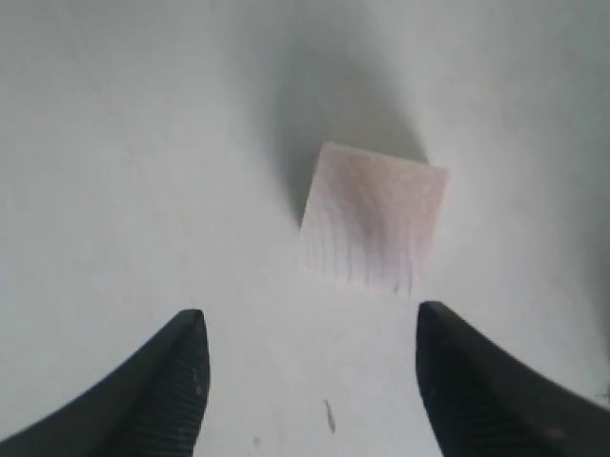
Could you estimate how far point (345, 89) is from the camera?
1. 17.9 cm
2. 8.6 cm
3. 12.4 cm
1
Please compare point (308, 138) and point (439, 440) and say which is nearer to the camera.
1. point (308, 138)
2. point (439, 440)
2
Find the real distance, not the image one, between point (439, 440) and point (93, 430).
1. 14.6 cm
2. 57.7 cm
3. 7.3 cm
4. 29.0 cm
3
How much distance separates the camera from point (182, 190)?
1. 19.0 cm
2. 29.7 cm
1
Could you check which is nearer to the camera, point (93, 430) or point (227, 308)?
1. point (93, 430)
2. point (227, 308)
1
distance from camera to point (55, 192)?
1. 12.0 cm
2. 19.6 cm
2
